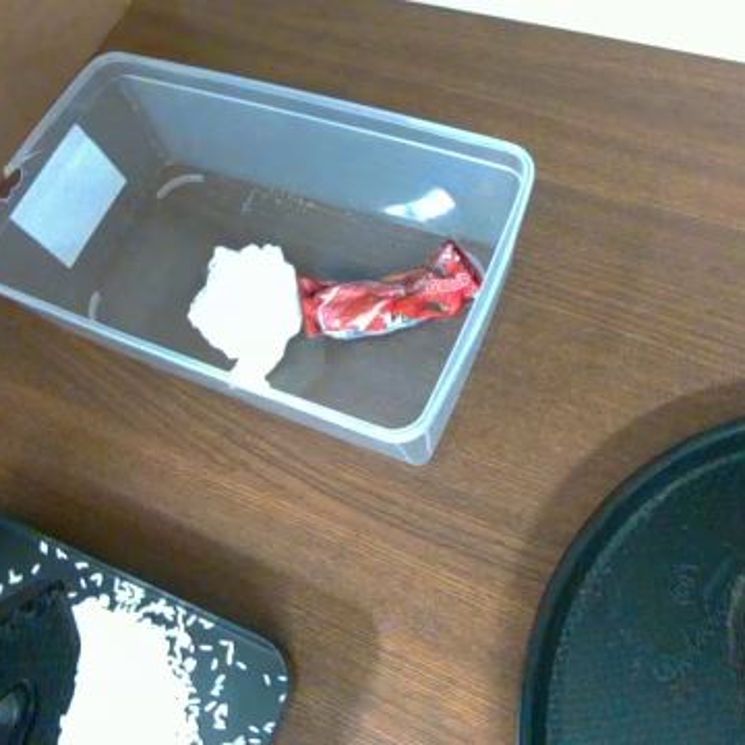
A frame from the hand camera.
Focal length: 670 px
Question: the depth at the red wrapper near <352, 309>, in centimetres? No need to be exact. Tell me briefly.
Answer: The red wrapper near <352, 309> has a depth from the camera of 43 centimetres.

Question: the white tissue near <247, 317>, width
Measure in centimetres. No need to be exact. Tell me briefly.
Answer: From the image, the width of the white tissue near <247, 317> is estimated at 7 centimetres.

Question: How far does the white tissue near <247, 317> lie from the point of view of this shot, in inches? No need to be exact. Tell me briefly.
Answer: Along the camera's viewing axis, the white tissue near <247, 317> is 17 inches out.

